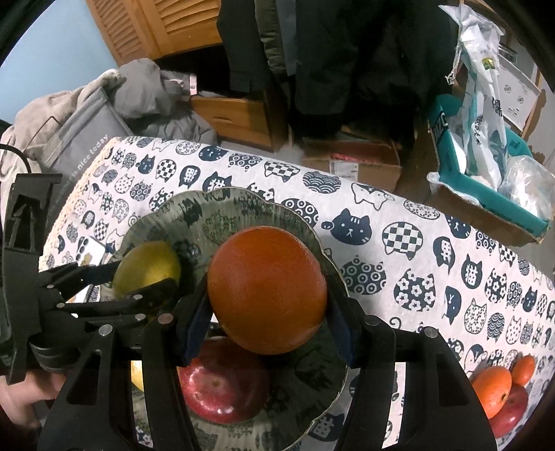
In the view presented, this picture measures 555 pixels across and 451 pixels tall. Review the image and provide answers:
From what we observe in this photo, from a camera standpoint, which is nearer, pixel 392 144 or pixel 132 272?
pixel 132 272

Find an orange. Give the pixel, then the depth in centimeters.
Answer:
(267, 288), 8.1 centimeters

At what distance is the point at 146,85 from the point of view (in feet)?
1.549

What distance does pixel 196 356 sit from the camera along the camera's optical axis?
7.3cm

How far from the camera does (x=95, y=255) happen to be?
0.790ft

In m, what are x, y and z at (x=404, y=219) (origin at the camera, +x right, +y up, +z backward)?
(0.129, 0.005, -0.173)

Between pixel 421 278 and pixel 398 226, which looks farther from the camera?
pixel 398 226

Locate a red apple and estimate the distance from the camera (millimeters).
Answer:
(222, 385), 107 millimeters

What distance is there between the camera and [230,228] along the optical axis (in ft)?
0.737

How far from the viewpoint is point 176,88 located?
1.831ft

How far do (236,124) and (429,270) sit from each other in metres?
0.718

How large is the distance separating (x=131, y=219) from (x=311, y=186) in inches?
9.80

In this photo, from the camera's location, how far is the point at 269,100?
0.568 metres

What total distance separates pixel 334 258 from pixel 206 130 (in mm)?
738

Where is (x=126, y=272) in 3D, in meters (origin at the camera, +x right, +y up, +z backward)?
(-0.124, -0.042, -0.155)

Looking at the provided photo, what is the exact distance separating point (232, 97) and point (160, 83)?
0.829ft

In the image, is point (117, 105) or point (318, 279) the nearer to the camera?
point (318, 279)

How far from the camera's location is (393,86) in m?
0.309

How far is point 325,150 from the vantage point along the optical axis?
0.600m
